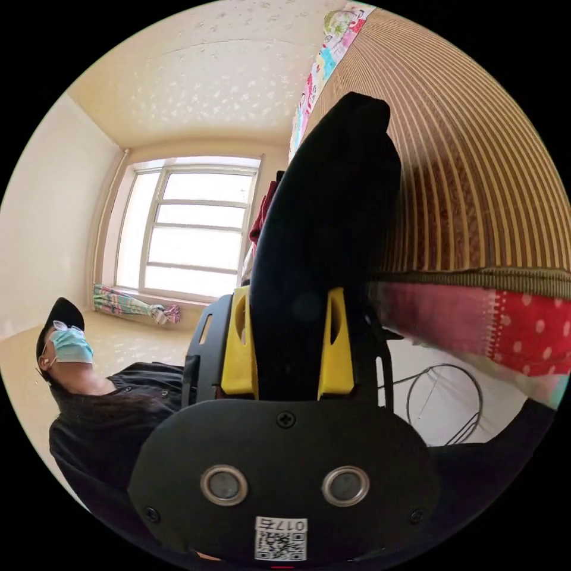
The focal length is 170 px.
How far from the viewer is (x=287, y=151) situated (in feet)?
4.83
